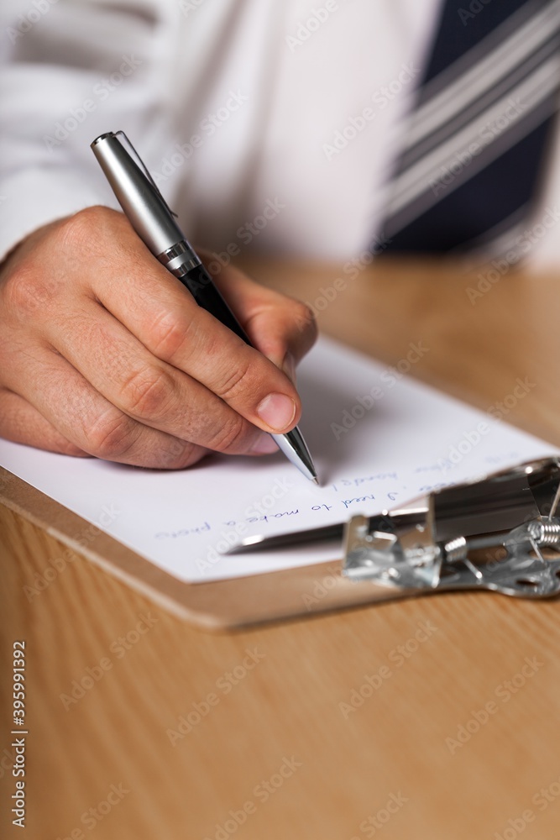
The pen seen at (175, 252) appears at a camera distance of 39.2 centimetres.
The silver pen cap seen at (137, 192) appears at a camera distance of 39.1 centimetres.
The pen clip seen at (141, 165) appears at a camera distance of 39.2 centimetres.
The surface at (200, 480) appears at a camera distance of 40.5 centimetres.
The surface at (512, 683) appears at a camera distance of 33.3 centimetres.
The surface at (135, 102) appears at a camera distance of 56.3 centimetres.
